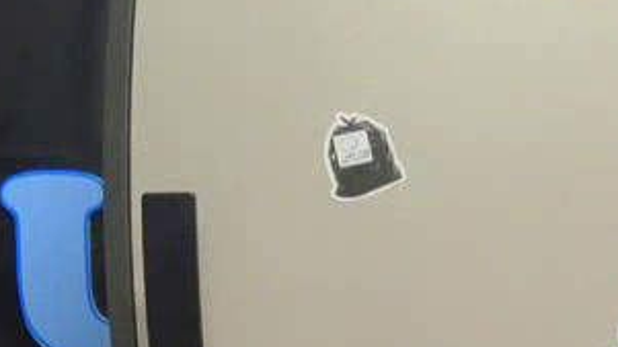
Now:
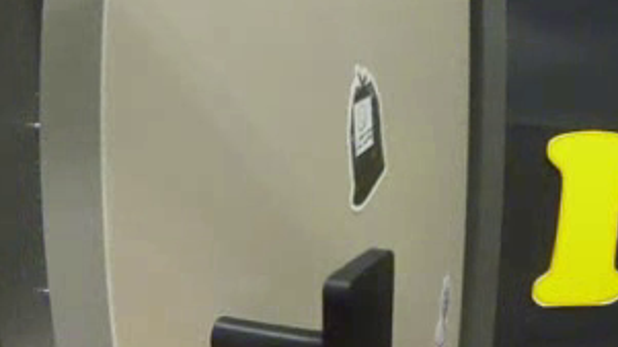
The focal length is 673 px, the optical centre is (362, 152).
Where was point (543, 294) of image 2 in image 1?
out of view
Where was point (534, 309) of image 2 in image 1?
out of view
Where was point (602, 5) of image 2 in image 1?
out of view
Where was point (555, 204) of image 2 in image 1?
out of view
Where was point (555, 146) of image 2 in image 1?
out of view
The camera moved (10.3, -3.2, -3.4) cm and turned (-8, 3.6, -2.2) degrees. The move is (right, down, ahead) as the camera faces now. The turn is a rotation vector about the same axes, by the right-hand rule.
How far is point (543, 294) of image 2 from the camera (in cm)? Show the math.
Match in image 1: out of view, so can't triangulate
Depth ≈ 88.4 cm
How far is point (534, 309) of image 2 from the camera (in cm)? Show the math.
Match in image 1: out of view, so can't triangulate
Depth ≈ 88.3 cm
